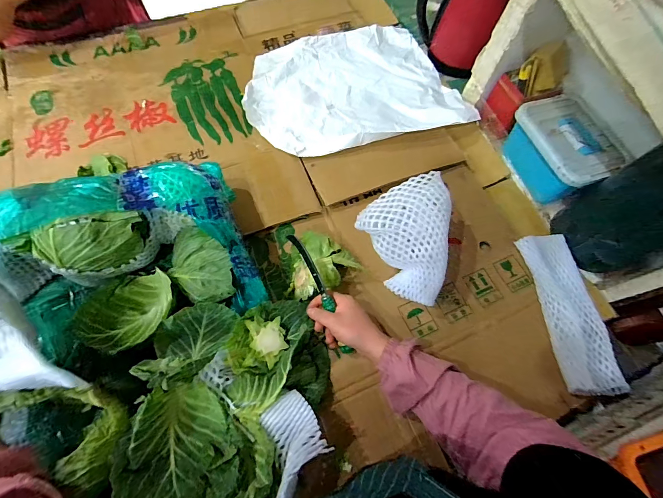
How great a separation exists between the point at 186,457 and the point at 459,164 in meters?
0.702

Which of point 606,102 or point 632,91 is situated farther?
point 606,102

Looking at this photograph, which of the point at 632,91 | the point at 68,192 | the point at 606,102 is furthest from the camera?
the point at 606,102

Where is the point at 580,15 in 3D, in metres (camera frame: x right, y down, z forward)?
(0.313, -0.293, 0.409)

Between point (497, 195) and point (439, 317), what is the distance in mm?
322

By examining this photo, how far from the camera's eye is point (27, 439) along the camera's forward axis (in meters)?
0.445

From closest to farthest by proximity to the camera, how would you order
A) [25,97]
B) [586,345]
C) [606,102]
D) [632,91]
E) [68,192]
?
[632,91]
[68,192]
[586,345]
[606,102]
[25,97]

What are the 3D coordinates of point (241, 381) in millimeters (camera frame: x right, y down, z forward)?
(-127, 185, 451)

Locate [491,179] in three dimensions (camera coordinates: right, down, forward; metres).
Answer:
(0.346, -0.150, 0.701)

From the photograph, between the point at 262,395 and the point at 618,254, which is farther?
the point at 618,254

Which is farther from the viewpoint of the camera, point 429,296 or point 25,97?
point 25,97

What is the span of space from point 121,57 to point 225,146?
1.275ft

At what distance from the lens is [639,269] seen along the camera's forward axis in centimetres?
55.0

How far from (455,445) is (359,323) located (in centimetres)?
19.2

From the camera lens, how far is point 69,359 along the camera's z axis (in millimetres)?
499

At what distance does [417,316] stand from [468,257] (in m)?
0.161

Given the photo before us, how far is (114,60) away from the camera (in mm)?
775

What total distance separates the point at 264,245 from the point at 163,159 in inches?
11.16

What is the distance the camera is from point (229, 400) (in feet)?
1.458

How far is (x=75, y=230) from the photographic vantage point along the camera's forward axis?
435 mm

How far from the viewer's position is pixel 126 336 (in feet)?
1.627

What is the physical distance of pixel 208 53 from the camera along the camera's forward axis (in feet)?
2.622

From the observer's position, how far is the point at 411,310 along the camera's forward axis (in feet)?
1.871
